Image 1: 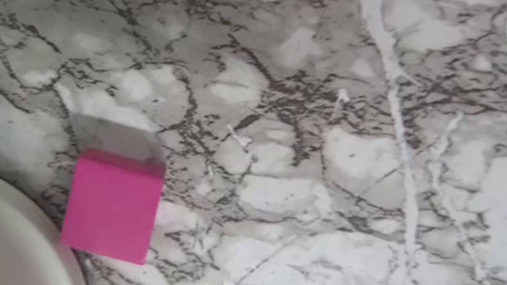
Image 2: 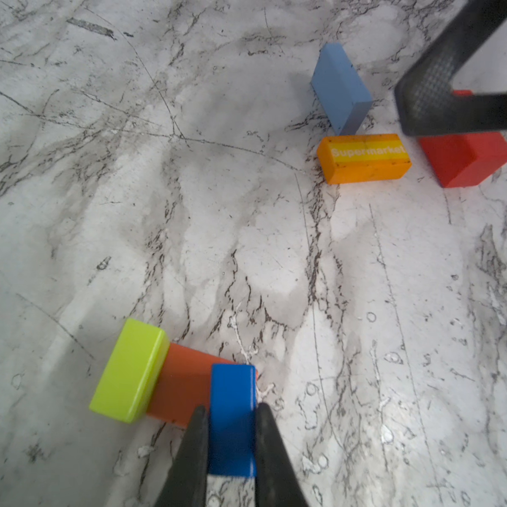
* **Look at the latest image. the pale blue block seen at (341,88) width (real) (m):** 0.033
